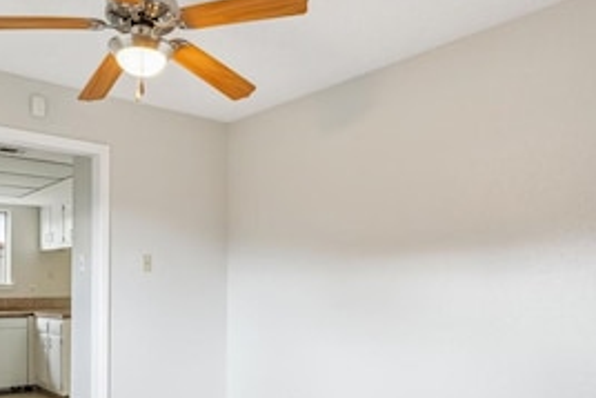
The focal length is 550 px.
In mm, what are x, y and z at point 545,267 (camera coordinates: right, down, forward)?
(1086, 347, 2719)

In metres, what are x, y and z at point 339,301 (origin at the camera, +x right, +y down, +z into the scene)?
(0.23, 0.67, 3.52)

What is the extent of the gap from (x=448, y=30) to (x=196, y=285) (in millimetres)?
2280

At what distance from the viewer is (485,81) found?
3.06 m

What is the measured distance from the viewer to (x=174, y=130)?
4095 millimetres

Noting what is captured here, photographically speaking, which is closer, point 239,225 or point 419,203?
point 419,203

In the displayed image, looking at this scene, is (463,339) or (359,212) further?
(359,212)

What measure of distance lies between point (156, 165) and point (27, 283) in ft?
12.8

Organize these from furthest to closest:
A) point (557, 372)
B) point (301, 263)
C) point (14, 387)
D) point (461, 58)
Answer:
point (14, 387)
point (301, 263)
point (461, 58)
point (557, 372)

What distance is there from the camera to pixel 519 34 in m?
2.99

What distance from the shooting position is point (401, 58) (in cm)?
342

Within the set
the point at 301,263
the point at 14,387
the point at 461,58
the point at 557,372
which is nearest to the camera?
the point at 557,372

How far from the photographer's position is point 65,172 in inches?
206

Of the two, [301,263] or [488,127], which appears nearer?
[488,127]

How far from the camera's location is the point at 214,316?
413 cm

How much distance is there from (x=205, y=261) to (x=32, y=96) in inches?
65.2

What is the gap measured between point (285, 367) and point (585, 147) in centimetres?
216

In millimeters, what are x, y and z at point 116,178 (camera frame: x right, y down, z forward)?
(-1256, -120, 3677)

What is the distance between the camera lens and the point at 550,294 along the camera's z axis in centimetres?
269

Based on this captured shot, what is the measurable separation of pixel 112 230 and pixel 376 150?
1.76m

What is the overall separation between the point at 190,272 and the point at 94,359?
95 cm

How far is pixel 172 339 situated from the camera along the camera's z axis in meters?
3.82

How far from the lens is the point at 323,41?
123 inches
